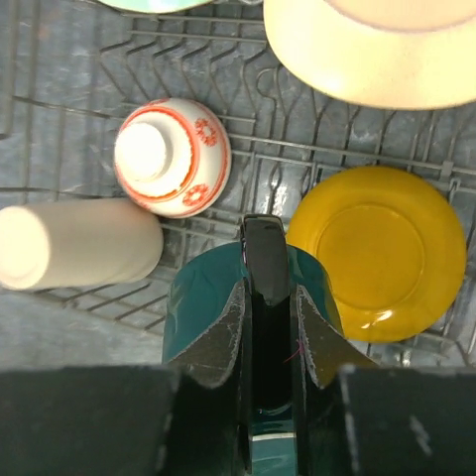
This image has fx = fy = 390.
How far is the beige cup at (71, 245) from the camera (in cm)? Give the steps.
Actual size ≈ 6.7 cm
Edge pixels: (69, 202), (74, 286)
Size in pixels = √((74 - 69)² + (286 - 202)²) = 84 px
Distance from the camera = focal length · actual size / size in pixels = 390 · 6.7 / 84 = 31.1 cm
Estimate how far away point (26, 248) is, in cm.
27.2
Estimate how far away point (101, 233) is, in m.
0.314
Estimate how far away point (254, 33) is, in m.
0.352
